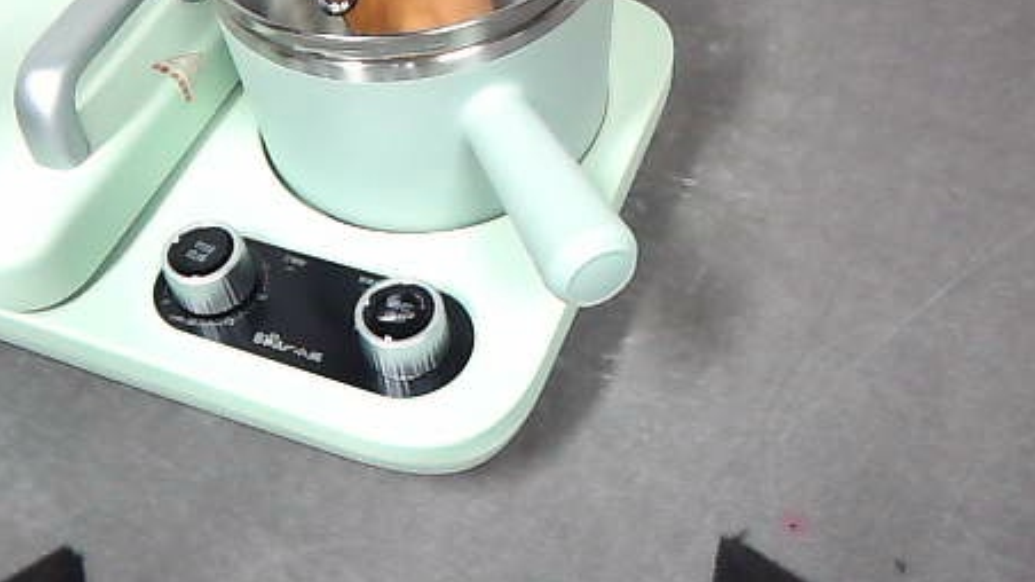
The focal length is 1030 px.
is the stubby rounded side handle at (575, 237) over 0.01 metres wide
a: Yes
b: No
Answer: a
